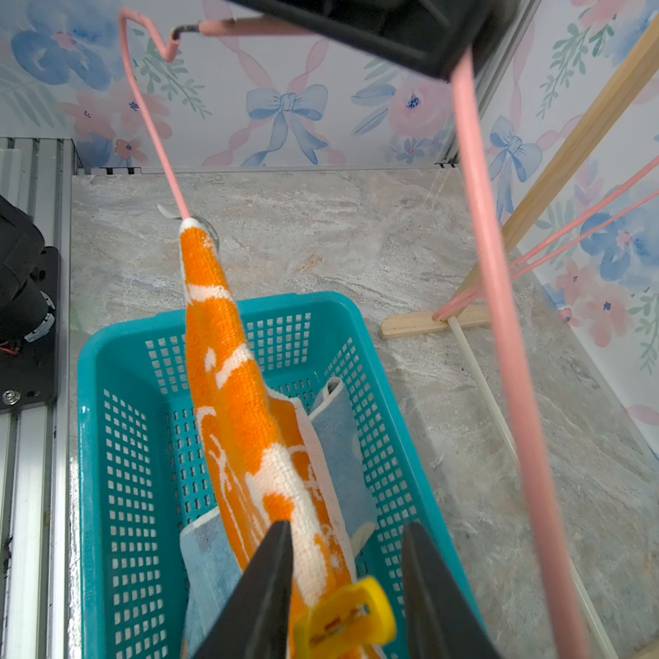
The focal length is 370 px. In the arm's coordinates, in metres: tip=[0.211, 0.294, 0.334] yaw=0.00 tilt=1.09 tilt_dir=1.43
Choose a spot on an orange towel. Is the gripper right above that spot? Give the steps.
Orange towel: pixel (228, 406)
Going straight down, the gripper lands at: (268, 585)
Offset right in the image: about -0.043 m
Offset up in the image: about 0.049 m
Image right, in the arm's axes = (cos(yaw), sin(yaw)) = (cos(0.00), sin(0.00)) = (1.000, 0.000)
Image up, in the arm's axes = (-sin(yaw), cos(yaw)) = (0.000, 1.000)
Move = offset right * image right + offset up * image up = -0.043 * (1.000, 0.000) + 0.049 * (0.000, 1.000) = (-0.043, 0.049) m
Goal = tip + move = (0.211, 0.294) + (-0.043, 0.049) = (0.168, 0.343) m
Length of the move = sqrt((-0.043)^2 + 0.049^2) = 0.065 m
Lined up (within 0.02 m)? 0.065 >= 0.02, so no
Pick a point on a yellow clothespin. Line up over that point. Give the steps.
Yellow clothespin: pixel (319, 639)
Going straight down, the gripper lands at: (268, 585)
Offset right in the image: about -0.009 m, after correcting for the viewing angle (in raw pixels, the point is right of the landing spot)
Offset up in the image: about -0.019 m
Image right, in the arm's axes = (cos(yaw), sin(yaw)) = (cos(0.00), sin(0.00)) = (1.000, 0.000)
Image up, in the arm's axes = (-sin(yaw), cos(yaw)) = (0.000, 1.000)
Move = offset right * image right + offset up * image up = -0.009 * (1.000, 0.000) + (-0.019) * (0.000, 1.000) = (-0.009, -0.019) m
Goal = tip + move = (0.211, 0.294) + (-0.009, -0.019) = (0.202, 0.275) m
Length of the move = sqrt((-0.009)^2 + (-0.019)^2) = 0.021 m
Lined up to begin with (within 0.02 m)? 0.021 >= 0.02, so no
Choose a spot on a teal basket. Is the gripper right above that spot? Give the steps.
Teal basket: pixel (147, 490)
Going straight down, the gripper lands at: (268, 585)
Offset right in the image: about -0.124 m
Offset up in the image: about 0.067 m
Image right, in the arm's axes = (cos(yaw), sin(yaw)) = (cos(0.00), sin(0.00)) = (1.000, 0.000)
Image up, in the arm's axes = (-sin(yaw), cos(yaw)) = (0.000, 1.000)
Move = offset right * image right + offset up * image up = -0.124 * (1.000, 0.000) + 0.067 * (0.000, 1.000) = (-0.124, 0.067) m
Goal = tip + move = (0.211, 0.294) + (-0.124, 0.067) = (0.087, 0.361) m
Length of the move = sqrt((-0.124)^2 + 0.067^2) = 0.141 m
Lined up (within 0.02 m)? 0.141 >= 0.02, so no
